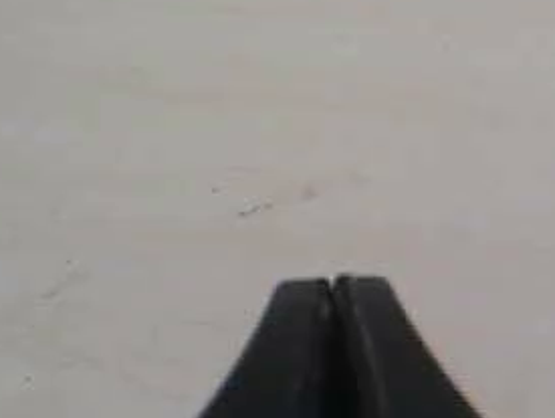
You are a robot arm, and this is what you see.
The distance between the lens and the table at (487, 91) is 44.7cm.
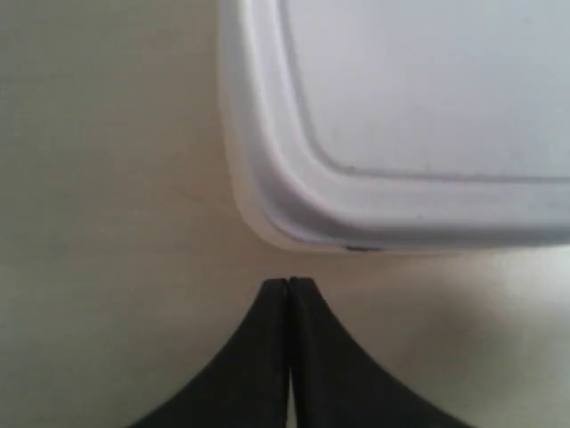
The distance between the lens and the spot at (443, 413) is 6.1cm.
